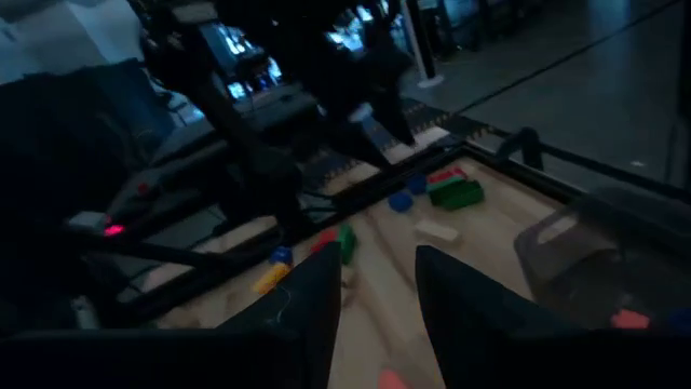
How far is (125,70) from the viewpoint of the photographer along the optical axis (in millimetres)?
3407

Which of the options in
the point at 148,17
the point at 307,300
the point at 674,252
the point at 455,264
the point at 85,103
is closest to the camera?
the point at 307,300

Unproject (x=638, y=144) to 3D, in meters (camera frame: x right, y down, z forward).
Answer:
(1.471, -0.268, 1.756)

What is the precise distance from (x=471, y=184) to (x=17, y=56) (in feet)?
13.388

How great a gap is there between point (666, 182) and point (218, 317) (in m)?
1.824

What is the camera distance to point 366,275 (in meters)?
0.531

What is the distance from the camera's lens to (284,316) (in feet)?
0.203

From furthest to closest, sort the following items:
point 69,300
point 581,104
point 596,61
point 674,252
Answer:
1. point 596,61
2. point 581,104
3. point 69,300
4. point 674,252

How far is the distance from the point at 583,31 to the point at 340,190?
3847 millimetres

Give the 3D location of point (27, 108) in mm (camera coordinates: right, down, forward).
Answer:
(-2431, -668, 2614)

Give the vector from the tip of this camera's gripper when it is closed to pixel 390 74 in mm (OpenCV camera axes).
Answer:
(37, -160, 293)

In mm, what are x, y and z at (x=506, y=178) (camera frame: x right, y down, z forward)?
(269, -31, 594)

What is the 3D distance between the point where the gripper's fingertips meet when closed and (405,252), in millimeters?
442

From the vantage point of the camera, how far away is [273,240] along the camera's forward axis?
0.684 metres

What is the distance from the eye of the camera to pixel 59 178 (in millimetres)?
2624

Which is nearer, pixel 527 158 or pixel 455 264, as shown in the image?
pixel 455 264

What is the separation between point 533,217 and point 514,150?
0.162 metres

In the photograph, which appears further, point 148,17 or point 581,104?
point 581,104

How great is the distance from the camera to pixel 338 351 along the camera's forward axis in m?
0.435

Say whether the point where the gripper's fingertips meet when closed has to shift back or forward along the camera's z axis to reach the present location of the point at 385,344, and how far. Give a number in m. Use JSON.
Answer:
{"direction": "forward", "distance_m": 0.309}

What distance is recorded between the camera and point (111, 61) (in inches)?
131.25

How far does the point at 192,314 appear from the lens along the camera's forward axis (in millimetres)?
609

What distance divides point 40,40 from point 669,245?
4.298 meters

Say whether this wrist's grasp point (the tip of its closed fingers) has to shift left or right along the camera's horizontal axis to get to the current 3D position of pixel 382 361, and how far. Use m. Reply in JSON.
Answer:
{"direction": "right", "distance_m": 0.028}

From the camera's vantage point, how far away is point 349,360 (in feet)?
1.373

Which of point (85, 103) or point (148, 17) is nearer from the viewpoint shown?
point (148, 17)

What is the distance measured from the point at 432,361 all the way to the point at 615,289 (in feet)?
0.682
